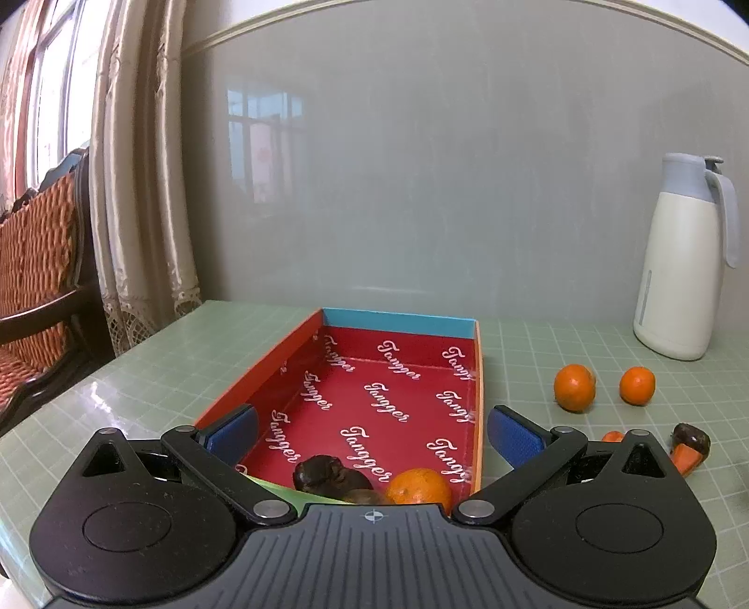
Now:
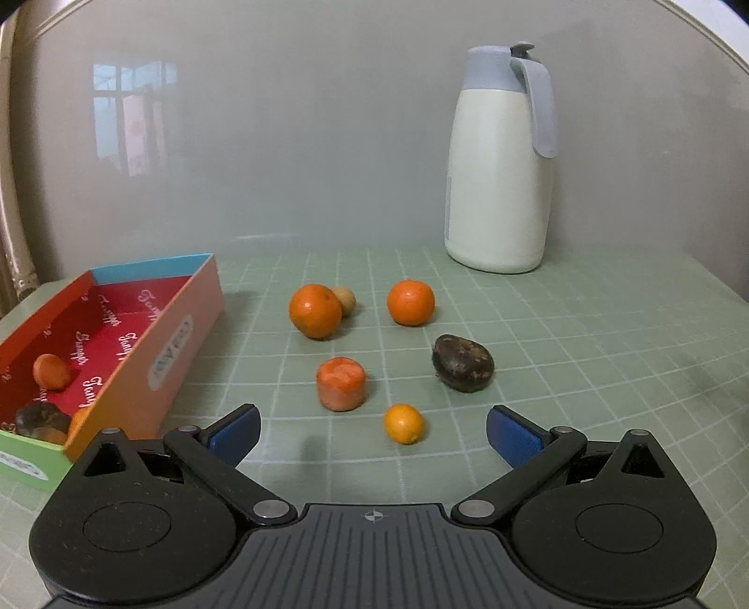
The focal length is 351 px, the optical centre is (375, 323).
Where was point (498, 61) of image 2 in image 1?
[694, 170]
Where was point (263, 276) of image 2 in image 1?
[491, 342]
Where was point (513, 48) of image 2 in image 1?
[707, 160]
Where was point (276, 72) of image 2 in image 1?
[498, 142]
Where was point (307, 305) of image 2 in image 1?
[574, 381]
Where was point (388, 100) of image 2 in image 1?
[595, 186]
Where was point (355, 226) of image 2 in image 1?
[557, 302]
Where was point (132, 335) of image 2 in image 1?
[381, 386]
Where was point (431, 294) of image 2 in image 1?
[654, 380]
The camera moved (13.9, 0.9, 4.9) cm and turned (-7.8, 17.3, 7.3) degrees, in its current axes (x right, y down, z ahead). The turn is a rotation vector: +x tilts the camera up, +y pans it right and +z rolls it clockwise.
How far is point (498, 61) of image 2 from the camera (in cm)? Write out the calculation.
Match in image 1: (694, 170)
Lens distortion: too large to triangulate
Estimated depth ≈ 26.9 cm
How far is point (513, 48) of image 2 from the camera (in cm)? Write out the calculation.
Match in image 1: (707, 160)
Lens distortion: too large to triangulate
Estimated depth ≈ 25.5 cm
